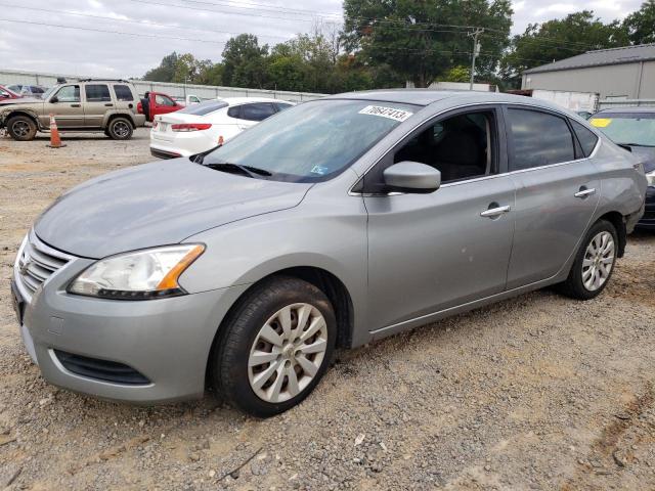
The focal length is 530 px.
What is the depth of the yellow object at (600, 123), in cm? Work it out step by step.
Endpoints: (589, 121), (611, 123)
True size ~ 31.9 cm
Size in pixels = sqrt((611 - 589)**2 + (123 - 121)**2) = 22 px
Distance = focal length * true size / size in pixels = 530 * 31.9 / 22 = 768.5 cm
